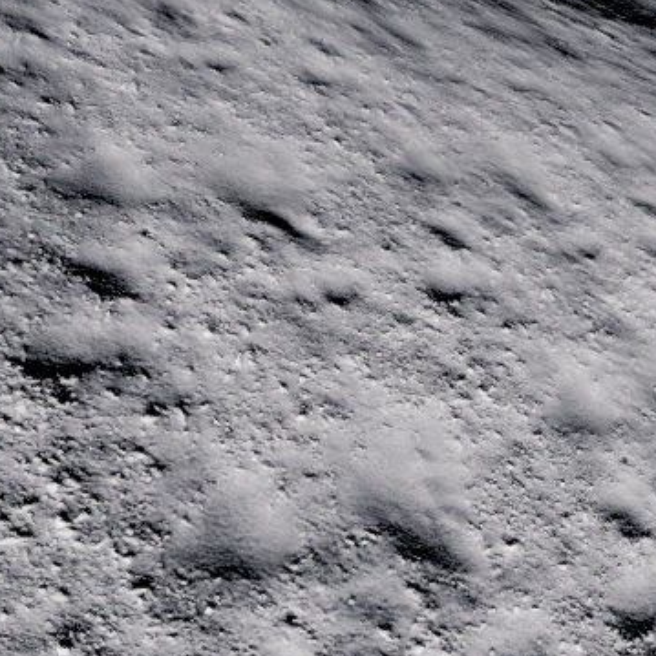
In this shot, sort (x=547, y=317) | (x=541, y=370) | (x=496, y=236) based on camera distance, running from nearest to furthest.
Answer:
(x=541, y=370), (x=547, y=317), (x=496, y=236)

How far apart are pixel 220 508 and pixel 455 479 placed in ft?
7.45

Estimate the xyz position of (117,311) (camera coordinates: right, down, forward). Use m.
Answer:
(-1.93, -0.13, 5.91)

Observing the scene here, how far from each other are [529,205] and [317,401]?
4.96 meters

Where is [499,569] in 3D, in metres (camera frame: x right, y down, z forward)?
(1.63, 2.29, 5.25)

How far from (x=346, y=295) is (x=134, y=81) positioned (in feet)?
12.9

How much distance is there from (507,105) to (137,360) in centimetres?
794

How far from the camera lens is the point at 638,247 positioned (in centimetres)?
867

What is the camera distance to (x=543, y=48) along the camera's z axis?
12.2 m

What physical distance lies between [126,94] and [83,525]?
5348mm

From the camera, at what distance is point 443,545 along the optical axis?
17.3 feet

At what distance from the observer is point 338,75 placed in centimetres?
934

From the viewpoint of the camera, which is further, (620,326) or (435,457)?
(620,326)

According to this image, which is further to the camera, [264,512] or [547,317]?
[547,317]

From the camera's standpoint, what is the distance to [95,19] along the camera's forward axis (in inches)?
336

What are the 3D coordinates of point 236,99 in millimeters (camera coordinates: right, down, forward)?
(-1153, -3032, 8292)

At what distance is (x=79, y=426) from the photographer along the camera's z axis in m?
5.15

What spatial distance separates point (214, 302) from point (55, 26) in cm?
462

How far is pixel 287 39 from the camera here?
956 centimetres

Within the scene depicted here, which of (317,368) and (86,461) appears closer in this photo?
(86,461)

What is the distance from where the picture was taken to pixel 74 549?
4605mm

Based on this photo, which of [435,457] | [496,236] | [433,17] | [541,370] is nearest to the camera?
[435,457]

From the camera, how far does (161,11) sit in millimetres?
9062
